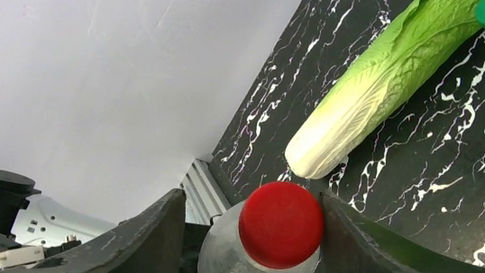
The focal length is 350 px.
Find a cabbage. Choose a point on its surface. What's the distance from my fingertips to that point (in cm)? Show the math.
Where the fingertips would meet: pixel (252, 199), depth ≈ 14.9 cm
Cabbage: pixel (420, 39), depth ≈ 38.7 cm
Forward = object depth − fingertip depth = 38.7 − 14.9 = 23.8 cm
Right of the fingertips ≈ 18.2 cm
Down from the fingertips ≈ -14.5 cm
Straight-line distance = √(forward² + right² + down²) = √(23.8² + 18.2² + (-14.5)²) = 33.3 cm
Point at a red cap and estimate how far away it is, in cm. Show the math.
Position in the image: (282, 216)
Opposite edges: (281, 182), (281, 268)
Apparent size = 268 − 182 = 86 px
Physical size ≈ 3.2 cm
Distance from the camera = focal length × physical size / apparent size = 350 × 3.2 / 86 = 13.0 cm
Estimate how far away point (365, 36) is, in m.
0.54
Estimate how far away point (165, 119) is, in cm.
75.6
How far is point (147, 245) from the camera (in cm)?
9.2
